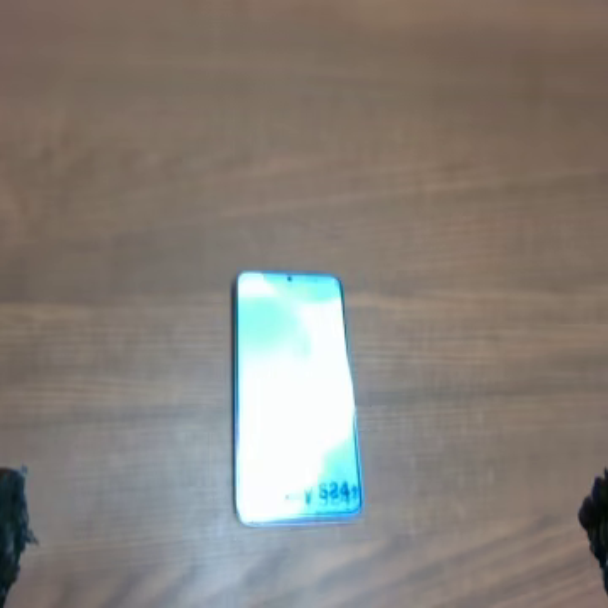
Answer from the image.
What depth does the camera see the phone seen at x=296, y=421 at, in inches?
13.4 in
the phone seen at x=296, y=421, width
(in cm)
7.6 cm
